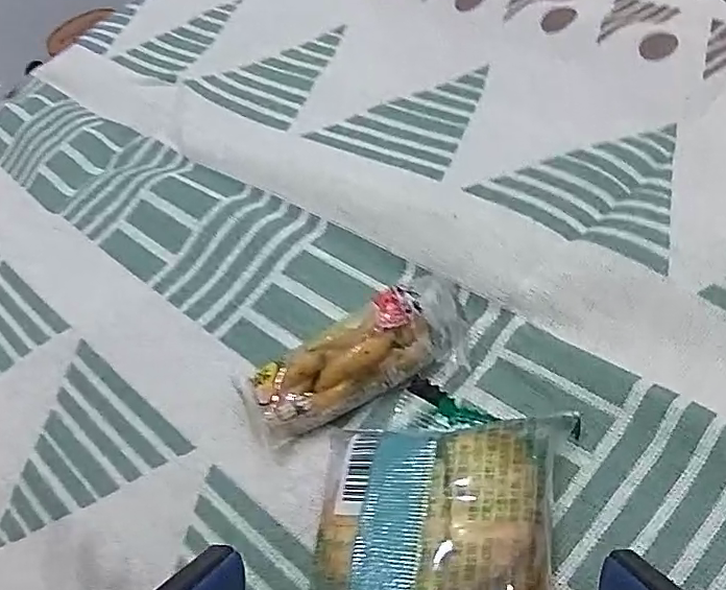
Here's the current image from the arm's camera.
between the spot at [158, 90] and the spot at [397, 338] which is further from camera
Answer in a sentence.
Looking at the spot at [158, 90] and the spot at [397, 338], the one further back is the spot at [158, 90].
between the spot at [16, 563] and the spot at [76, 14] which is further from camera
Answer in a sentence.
Looking at the spot at [16, 563] and the spot at [76, 14], the one further back is the spot at [76, 14].
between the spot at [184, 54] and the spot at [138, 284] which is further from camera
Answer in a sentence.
Looking at the spot at [184, 54] and the spot at [138, 284], the one further back is the spot at [184, 54].
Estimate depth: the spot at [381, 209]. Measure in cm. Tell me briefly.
The spot at [381, 209] sits 24.1 centimetres from the camera.
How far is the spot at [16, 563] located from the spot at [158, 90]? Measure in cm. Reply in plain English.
Straight-line distance, the spot at [16, 563] to the spot at [158, 90]: 22.2 centimetres.
